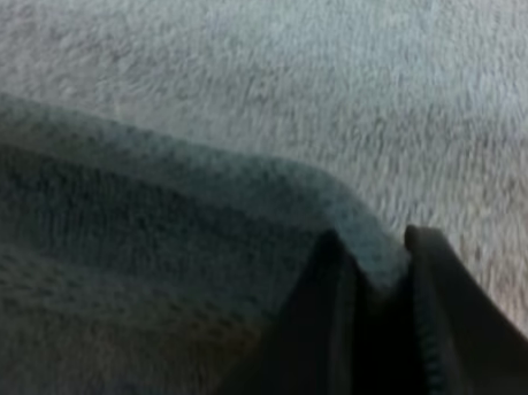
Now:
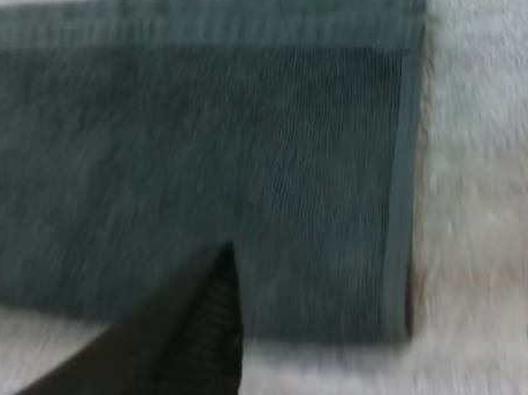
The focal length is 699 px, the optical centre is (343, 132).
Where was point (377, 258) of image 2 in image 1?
out of view
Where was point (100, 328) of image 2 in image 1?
out of view
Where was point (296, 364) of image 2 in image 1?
out of view
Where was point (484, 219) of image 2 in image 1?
out of view
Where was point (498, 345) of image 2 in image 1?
out of view
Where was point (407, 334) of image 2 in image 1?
out of view
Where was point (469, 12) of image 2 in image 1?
out of view
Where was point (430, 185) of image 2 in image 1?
out of view
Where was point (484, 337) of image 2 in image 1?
out of view
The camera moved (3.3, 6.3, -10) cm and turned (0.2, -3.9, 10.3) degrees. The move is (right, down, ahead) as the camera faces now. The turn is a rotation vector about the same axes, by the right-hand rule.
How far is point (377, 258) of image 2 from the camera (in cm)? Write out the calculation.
Match in image 1: out of view, so can't triangulate
Estimated depth ≈ 27.7 cm
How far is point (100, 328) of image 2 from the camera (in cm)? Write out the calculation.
Match in image 1: out of view, so can't triangulate
Estimated depth ≈ 31.4 cm
